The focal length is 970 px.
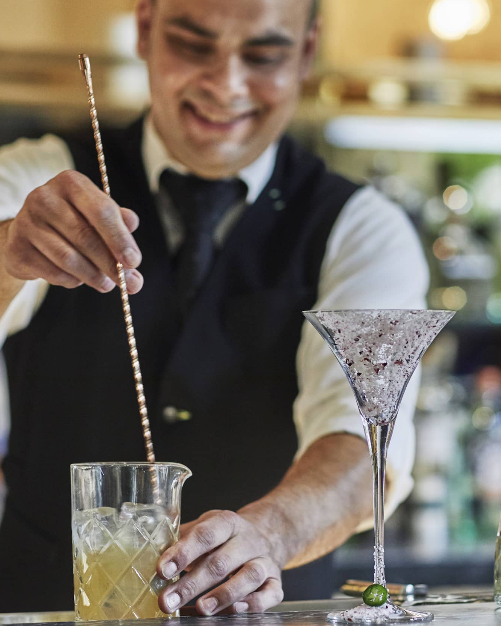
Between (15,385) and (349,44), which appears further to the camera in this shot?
(349,44)

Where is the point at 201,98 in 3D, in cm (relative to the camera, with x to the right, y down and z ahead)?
(-8, -34, 157)

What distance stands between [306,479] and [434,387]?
5.05ft

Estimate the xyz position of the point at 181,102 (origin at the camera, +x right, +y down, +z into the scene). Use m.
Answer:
(-0.11, -0.34, 1.59)

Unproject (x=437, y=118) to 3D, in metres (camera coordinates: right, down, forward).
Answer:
(0.52, -0.54, 2.72)

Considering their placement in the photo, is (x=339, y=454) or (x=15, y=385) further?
(x=15, y=385)

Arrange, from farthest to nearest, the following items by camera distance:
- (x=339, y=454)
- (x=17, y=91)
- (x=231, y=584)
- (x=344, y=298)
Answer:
(x=17, y=91) > (x=344, y=298) > (x=339, y=454) > (x=231, y=584)

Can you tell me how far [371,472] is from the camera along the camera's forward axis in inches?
51.4

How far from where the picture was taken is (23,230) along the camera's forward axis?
1026 mm

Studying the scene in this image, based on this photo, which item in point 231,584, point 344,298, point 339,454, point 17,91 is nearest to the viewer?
point 231,584

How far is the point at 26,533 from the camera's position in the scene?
64.6 inches

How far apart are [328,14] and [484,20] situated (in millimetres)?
463

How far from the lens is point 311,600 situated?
1072 millimetres

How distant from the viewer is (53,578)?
1610mm

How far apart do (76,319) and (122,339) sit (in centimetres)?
9

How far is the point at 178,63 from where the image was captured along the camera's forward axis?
5.14ft

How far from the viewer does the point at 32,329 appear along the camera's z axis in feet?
5.57

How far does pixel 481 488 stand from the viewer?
2710 millimetres

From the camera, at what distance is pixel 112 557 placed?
0.84 m

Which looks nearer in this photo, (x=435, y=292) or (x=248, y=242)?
(x=248, y=242)

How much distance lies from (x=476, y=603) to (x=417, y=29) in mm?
2079

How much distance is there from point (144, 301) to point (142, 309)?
0.6 inches

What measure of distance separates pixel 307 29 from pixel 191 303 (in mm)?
504
